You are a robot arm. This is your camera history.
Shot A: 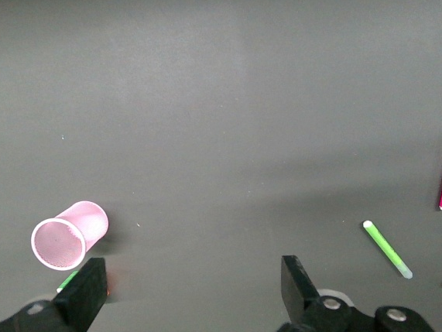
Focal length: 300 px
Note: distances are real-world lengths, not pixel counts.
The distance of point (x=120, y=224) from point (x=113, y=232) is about 0.9 inches.
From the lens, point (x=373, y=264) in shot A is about 21.7 inches away.
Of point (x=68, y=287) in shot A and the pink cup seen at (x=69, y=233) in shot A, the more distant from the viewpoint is the pink cup seen at (x=69, y=233) in shot A.
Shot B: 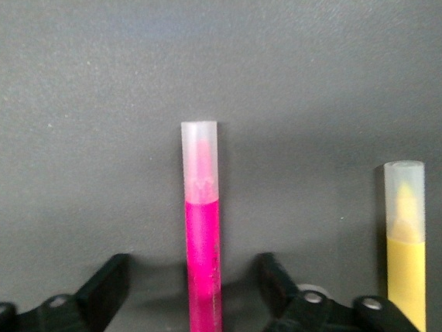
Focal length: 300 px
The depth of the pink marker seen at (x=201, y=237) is 5.3 inches.
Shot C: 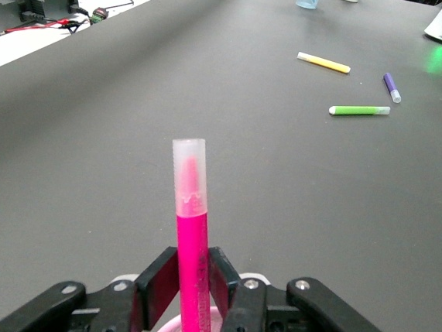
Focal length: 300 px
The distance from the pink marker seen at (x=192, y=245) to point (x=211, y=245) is 7.7 inches.
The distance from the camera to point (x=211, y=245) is 12.9 inches.
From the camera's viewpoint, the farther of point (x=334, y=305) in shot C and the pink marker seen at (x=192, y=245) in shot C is the pink marker seen at (x=192, y=245) in shot C.
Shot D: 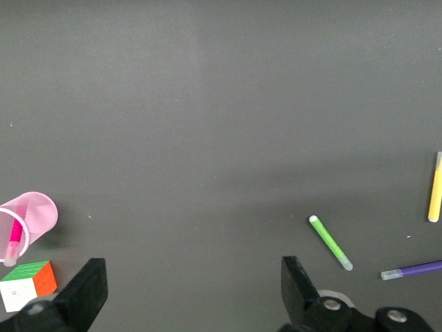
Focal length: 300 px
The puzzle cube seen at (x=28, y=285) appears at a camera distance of 20.1 inches.
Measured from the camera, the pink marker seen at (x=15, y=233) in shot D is 18.0 inches away.
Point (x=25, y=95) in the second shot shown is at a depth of 5.2 inches.
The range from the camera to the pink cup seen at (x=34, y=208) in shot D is 19.6 inches.
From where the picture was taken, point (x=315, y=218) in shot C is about 14.9 inches away.
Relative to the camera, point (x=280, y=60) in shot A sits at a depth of 19.1 inches.
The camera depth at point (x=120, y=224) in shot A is 22.2 inches.
